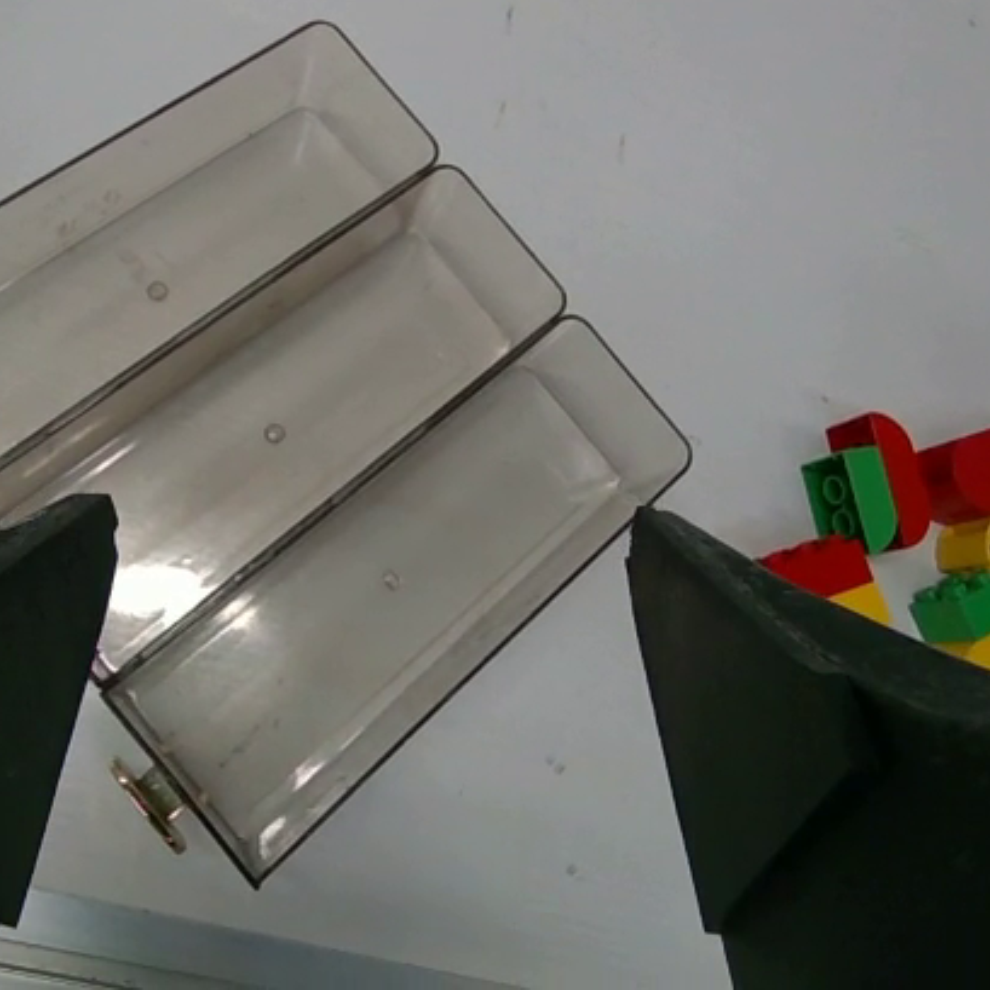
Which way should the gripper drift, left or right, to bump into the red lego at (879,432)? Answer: right
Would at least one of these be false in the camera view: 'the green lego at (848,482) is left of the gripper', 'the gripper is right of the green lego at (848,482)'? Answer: yes
